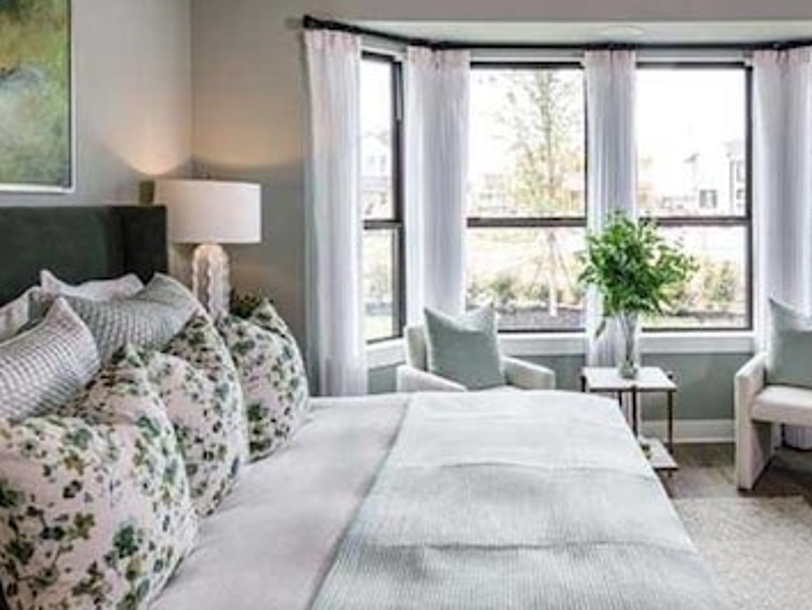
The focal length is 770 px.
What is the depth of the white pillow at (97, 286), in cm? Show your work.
Opposite edges: (38, 282), (144, 288)
Physical span: about 35.8 cm
Apparent span = sqrt((144 - 38)^2 + (288 - 282)^2) = 106 px
Distance from the camera = focal length * physical span / apparent span = 770 * 35.8 / 106 = 260.1 cm
